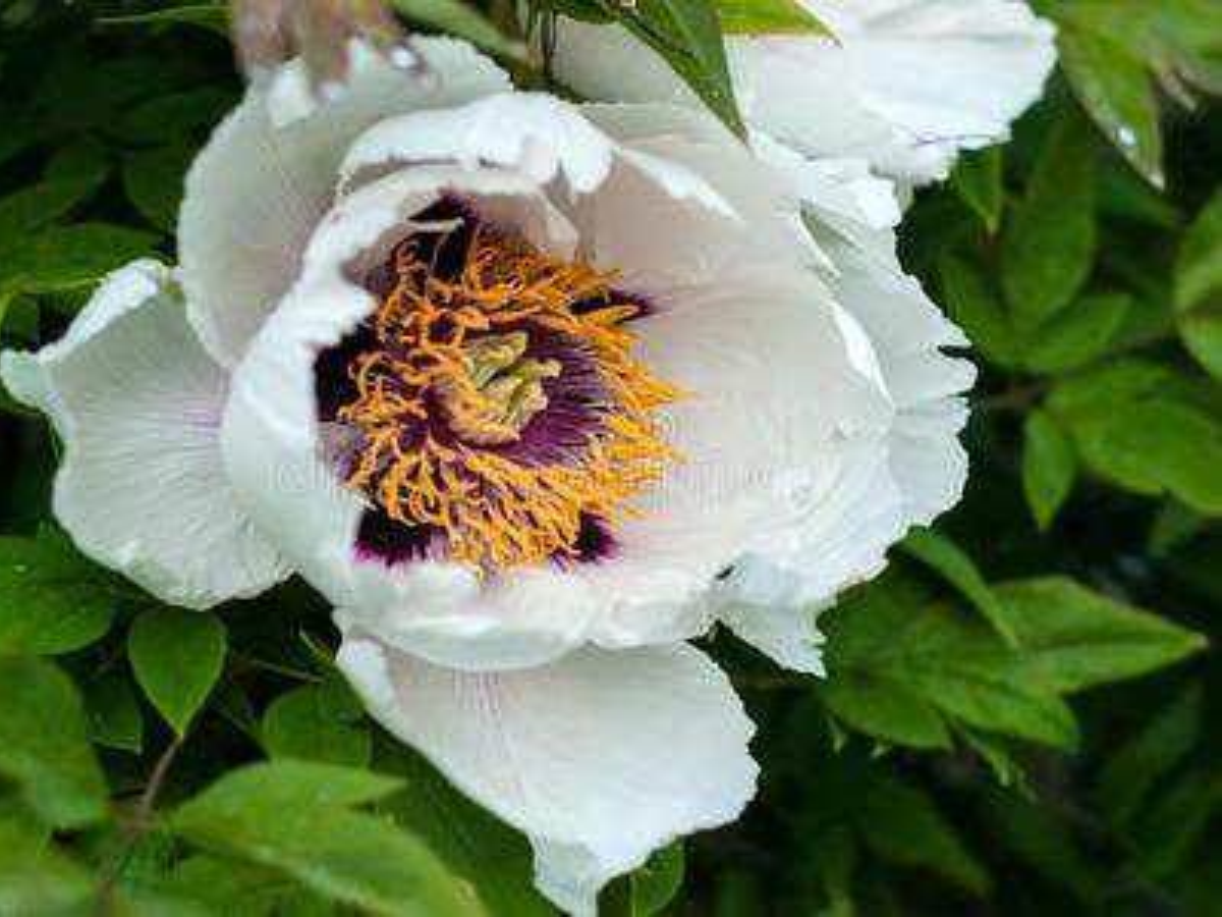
The distance of the curled petal at (145,444) from the flower center disc at (502,398) is about three inches.
